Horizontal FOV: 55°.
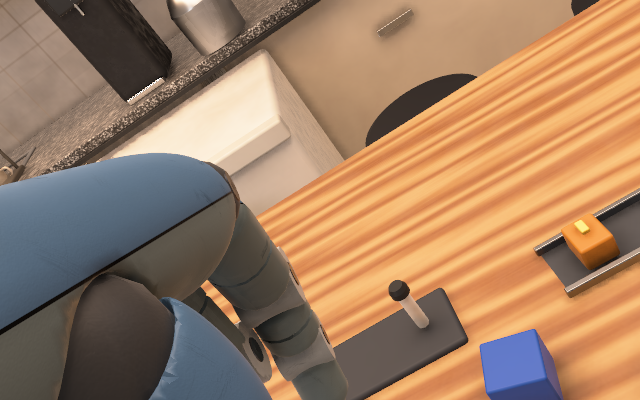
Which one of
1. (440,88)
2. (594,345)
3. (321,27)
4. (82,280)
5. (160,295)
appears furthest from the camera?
(321,27)

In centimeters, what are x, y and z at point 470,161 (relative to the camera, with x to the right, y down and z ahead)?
(23.6, -6.0, 95.7)

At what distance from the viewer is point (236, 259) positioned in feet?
0.709

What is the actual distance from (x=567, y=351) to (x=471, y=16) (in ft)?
6.824

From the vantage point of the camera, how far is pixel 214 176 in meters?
0.186

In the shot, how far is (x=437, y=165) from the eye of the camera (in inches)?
39.29

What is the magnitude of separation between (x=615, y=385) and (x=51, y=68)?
3.016 metres

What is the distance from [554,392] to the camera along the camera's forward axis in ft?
1.890

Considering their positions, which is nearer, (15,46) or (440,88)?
(440,88)

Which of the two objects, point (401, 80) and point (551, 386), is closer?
point (551, 386)

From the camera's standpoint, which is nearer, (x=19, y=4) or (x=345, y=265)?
(x=345, y=265)

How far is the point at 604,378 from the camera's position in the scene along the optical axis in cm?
59.1

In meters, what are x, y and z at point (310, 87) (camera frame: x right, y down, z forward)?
(-0.039, -0.466, 2.531)

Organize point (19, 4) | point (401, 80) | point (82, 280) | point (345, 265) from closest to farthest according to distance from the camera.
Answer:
point (82, 280), point (345, 265), point (401, 80), point (19, 4)

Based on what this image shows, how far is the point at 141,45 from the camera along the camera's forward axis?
2358 mm

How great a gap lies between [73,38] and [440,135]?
5.769ft

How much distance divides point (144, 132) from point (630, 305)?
2.127 metres

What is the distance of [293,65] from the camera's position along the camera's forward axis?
2.473 meters

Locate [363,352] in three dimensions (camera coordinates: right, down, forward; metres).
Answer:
(0.056, 0.195, 0.779)

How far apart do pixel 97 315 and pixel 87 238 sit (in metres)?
0.016

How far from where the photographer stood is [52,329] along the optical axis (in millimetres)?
99

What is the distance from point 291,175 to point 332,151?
61.9 centimetres

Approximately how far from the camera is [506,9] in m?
2.479
